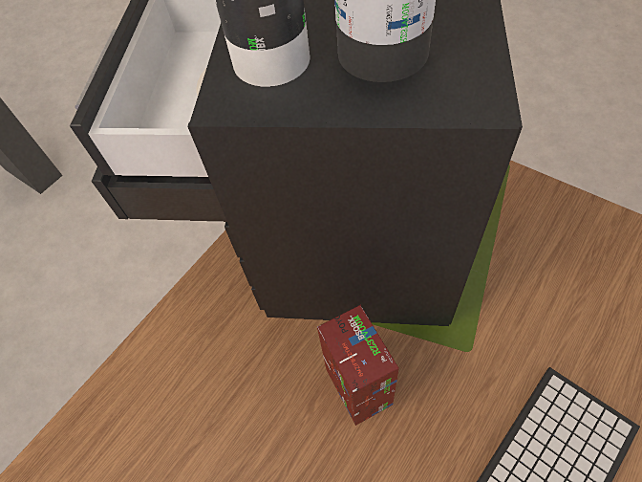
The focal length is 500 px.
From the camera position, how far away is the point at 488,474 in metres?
0.649

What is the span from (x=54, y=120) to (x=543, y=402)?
2.088 metres

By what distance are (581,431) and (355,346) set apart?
1.115 ft

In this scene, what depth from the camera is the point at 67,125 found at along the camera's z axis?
6.686 ft

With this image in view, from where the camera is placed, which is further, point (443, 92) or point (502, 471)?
point (502, 471)

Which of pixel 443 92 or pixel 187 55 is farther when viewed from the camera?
pixel 187 55

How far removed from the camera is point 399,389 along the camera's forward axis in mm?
730

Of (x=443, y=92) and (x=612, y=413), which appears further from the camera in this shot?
(x=612, y=413)

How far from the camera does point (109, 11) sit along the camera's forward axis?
8.044ft

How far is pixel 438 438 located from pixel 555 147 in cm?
141.6

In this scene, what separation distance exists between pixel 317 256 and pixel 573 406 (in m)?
0.411

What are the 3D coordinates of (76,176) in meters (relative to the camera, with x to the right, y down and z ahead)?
(-0.920, -0.243, 1.884)

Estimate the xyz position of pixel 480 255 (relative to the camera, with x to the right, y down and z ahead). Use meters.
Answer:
(0.268, 0.025, 0.838)

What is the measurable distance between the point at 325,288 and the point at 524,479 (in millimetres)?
358

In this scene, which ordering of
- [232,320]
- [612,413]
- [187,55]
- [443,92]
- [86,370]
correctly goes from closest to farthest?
[443,92] → [187,55] → [612,413] → [232,320] → [86,370]

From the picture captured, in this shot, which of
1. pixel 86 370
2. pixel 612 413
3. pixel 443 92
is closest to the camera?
pixel 443 92

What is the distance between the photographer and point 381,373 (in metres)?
0.575

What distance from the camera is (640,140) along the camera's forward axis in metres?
1.767

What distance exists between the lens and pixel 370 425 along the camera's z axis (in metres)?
0.707

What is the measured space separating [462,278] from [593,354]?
267mm

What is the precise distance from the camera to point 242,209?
1.819ft

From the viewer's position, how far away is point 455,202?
509mm

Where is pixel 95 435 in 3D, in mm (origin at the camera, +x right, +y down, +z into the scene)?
(-330, 284, 730)
